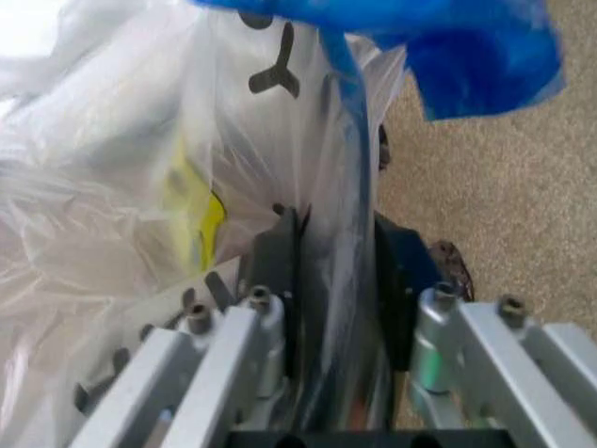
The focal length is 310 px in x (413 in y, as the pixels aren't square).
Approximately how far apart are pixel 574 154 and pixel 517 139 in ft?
0.157

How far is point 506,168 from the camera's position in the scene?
1.043 ft

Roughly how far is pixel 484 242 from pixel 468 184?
51 mm

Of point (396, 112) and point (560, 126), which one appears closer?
point (560, 126)

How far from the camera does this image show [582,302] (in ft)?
0.851

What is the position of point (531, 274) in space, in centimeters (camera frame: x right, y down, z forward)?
(21.5, 3.5, 28.1)

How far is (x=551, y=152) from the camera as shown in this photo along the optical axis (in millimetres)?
305

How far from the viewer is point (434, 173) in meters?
0.347

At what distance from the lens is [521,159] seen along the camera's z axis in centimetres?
31.4

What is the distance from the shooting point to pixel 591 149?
291 millimetres

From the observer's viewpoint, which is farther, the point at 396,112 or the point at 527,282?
the point at 396,112

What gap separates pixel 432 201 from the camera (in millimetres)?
338

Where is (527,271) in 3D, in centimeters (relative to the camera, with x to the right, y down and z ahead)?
(21.3, 3.3, 28.4)

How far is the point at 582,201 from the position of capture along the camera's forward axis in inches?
11.08

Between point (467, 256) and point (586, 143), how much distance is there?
0.135 metres

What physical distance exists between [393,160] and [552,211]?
15.8cm

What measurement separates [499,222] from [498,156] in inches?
2.23

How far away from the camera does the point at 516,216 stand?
0.990 feet

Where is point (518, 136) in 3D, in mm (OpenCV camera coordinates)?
(232, -70, 322)

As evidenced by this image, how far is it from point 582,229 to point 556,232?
0.018 meters
